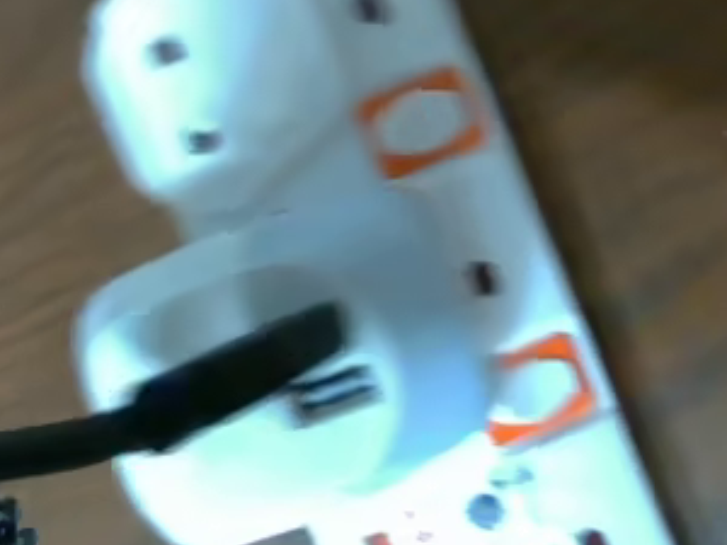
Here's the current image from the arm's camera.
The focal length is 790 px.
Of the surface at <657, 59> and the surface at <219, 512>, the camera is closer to the surface at <219, 512>.
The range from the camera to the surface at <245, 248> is 4.9 inches.
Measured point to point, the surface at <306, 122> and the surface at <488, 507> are 3.2 inches apart.
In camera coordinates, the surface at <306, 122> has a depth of 5.8 inches.
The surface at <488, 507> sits 6.0 inches from the camera.
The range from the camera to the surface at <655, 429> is 6.7 inches.
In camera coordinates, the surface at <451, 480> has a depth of 6.0 inches.
